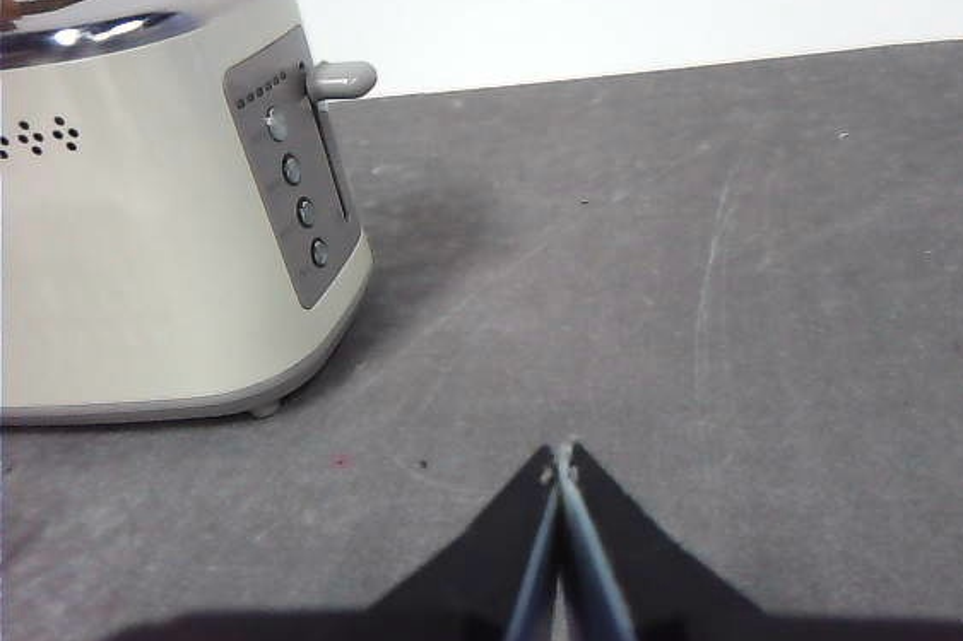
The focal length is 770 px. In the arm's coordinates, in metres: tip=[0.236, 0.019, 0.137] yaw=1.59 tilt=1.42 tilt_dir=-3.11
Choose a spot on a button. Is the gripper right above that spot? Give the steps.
Button: pixel (276, 125)
Where the gripper would land: below the image
Error right in the image: about -0.124 m
Error up in the image: about 0.234 m
Image right, in the arm's axes = (cos(yaw), sin(yaw)) = (cos(1.59), sin(1.59)) = (-0.019, 1.000)
Image up, in the arm's axes = (-sin(yaw), cos(yaw)) = (-1.000, -0.019)
Move = error right * image right + error up * image up = -0.124 * (-0.019, 1.000) + 0.234 * (-1.000, -0.019) = (-0.232, -0.128) m
Target = tip + move = (0.236, 0.019) + (-0.232, -0.128) = (0.004, -0.109) m
Length of the move = sqrt((-0.232)^2 + (-0.128)^2) = 0.265 m
Lined up (within 0.02 m)? 0.265 >= 0.02, so no
